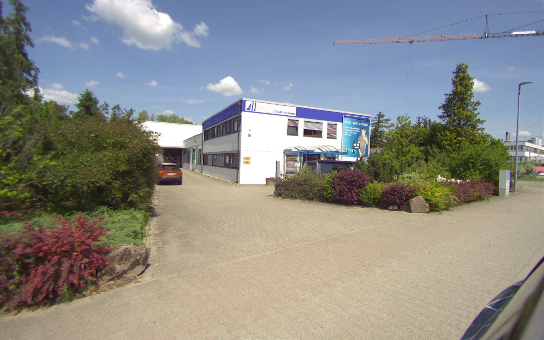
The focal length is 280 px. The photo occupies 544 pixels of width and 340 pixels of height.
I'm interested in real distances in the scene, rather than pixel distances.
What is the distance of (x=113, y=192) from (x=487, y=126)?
80.2ft

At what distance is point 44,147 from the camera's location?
5649mm

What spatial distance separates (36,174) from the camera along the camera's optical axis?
16.1ft

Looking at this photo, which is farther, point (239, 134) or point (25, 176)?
point (239, 134)

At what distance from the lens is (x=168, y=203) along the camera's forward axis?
10.5 metres

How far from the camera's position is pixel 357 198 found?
10.6 m

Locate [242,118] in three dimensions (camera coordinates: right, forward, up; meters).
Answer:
(-2.03, 21.61, 3.62)

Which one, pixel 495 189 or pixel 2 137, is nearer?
pixel 2 137

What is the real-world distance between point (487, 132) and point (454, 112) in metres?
2.59

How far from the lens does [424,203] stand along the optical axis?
911 cm

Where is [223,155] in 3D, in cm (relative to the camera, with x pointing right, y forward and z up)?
(-426, 2670, 100)

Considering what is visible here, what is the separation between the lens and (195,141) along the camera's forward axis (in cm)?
4082

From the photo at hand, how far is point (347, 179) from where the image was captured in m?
10.9

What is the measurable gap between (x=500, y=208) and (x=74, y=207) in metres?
12.9

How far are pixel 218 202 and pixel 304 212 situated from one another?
3897 millimetres

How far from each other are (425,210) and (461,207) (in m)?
2.08

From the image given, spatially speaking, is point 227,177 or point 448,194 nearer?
point 448,194

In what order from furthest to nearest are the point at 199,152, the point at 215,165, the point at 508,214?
the point at 199,152 → the point at 215,165 → the point at 508,214

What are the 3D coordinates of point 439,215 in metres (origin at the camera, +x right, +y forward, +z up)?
(5.13, 8.42, -1.40)

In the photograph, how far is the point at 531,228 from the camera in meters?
6.74

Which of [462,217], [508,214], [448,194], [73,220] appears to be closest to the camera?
[73,220]

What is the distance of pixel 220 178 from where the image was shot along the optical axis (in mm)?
26002

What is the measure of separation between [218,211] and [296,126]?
16.7 m
